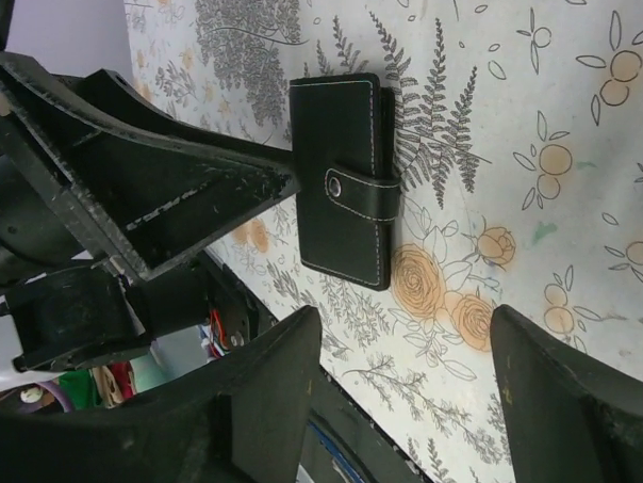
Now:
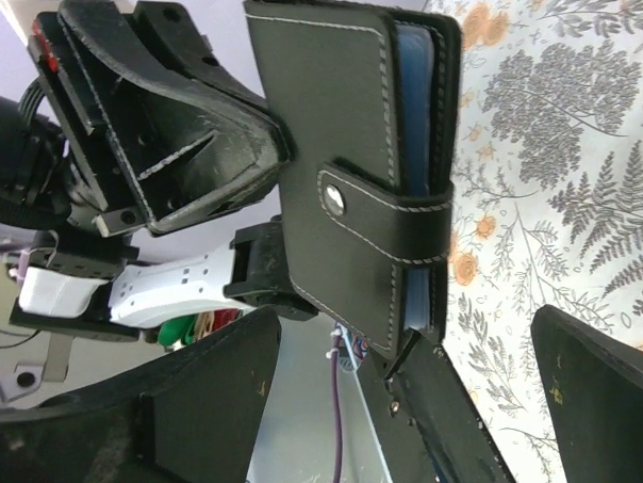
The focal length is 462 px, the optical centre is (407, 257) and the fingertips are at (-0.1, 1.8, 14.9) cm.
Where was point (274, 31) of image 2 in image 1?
out of view
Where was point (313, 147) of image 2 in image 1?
out of view
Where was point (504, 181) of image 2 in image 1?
[248, 133]
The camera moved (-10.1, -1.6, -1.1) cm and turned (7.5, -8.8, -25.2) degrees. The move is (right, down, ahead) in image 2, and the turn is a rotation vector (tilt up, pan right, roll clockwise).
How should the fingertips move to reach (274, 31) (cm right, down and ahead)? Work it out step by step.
Match in image 1: out of view, so can't triangulate
Estimated depth ≈ 13.3 cm
Right of the camera = (x - centre x) × depth / focal length = (274 - 407) × 13.3 / 462 = -3.8 cm
Down from the camera = (y - centre y) × depth / focal length = (31 - 257) × 13.3 / 462 = -6.5 cm
From the fingertips = (right, down, depth) - fingertips = (-3.8, -6.5, 13.3) - (-0.1, 1.8, 14.9) = (-3.7, -8.3, -1.6) cm
Between the fingers? no
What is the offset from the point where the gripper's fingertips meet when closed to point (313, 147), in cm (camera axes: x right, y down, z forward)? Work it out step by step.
Match in image 1: out of view, so can't triangulate
Estimated depth ≈ 14.8 cm
Right of the camera = (x - centre x) × depth / focal length = (313 - 407) × 14.8 / 462 = -3.0 cm
Down from the camera = (y - centre y) × depth / focal length = (147 - 257) × 14.8 / 462 = -3.5 cm
From the fingertips = (right, down, depth) - fingertips = (-3.0, -3.5, 14.8) - (-0.1, 1.8, 14.9) = (-2.9, -5.3, -0.1) cm
Between the fingers? no
